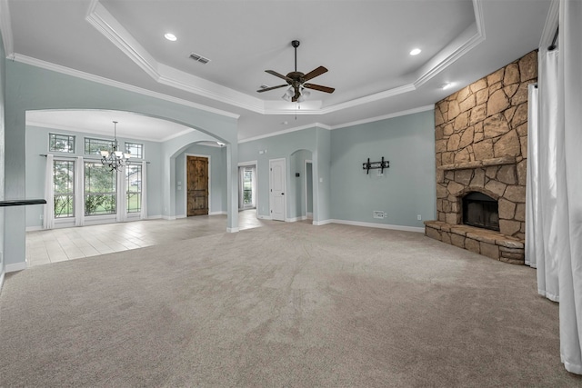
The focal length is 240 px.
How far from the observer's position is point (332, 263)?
3.54m

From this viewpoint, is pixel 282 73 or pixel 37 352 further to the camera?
pixel 282 73

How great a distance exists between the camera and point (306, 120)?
668 centimetres

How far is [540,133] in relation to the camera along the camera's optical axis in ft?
8.26

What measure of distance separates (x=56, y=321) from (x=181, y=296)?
3.15ft

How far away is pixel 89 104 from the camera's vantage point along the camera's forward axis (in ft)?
12.6

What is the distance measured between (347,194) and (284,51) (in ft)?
14.2

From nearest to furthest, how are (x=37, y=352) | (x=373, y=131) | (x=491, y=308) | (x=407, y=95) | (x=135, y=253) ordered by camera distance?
(x=37, y=352)
(x=491, y=308)
(x=135, y=253)
(x=407, y=95)
(x=373, y=131)

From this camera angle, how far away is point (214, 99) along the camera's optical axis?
4949 millimetres

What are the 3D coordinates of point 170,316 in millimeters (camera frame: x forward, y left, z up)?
(2098, 1036, -1055)

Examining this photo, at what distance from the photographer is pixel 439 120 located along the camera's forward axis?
529 cm

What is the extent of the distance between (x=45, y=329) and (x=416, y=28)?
16.8ft

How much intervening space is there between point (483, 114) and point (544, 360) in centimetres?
396

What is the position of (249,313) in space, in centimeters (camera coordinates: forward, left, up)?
(212, 36, -104)

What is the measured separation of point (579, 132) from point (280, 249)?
3718 mm

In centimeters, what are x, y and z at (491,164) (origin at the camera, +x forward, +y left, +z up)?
(391, -321, 47)

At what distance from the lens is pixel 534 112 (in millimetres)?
3186

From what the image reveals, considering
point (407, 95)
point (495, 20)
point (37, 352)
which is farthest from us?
point (407, 95)

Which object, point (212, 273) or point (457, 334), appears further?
point (212, 273)

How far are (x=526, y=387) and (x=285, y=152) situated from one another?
6.99 metres

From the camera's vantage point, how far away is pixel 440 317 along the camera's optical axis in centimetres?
202

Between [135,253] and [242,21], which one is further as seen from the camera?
[135,253]

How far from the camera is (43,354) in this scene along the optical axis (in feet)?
5.36
